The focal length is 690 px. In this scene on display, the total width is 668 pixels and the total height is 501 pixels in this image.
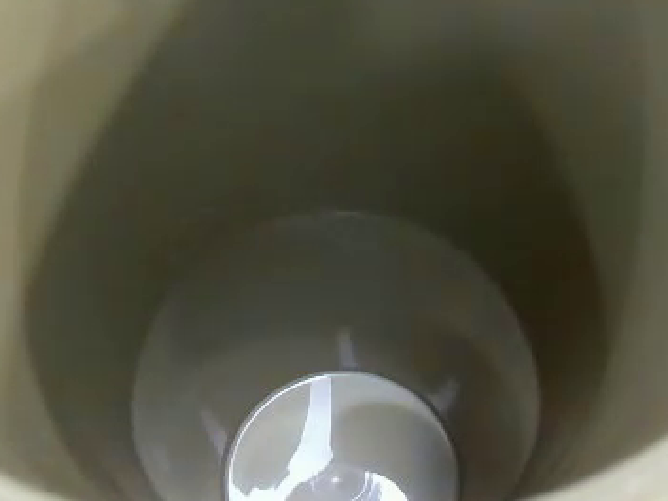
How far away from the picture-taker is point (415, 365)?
148 mm

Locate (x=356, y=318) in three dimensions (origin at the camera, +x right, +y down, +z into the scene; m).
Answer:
(0.005, 0.015, 0.149)

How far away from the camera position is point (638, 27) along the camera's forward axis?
0.296 feet

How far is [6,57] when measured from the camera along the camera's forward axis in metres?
0.094

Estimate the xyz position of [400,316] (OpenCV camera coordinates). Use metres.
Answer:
(0.014, 0.014, 0.147)

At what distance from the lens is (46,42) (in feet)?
0.324

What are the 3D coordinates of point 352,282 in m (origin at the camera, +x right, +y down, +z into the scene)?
(0.004, 0.007, 0.147)

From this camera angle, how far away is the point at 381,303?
0.148 m

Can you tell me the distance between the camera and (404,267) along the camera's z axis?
14.6 cm

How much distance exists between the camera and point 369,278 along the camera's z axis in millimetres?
147

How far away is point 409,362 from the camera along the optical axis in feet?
0.487

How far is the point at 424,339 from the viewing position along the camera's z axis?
0.147 metres
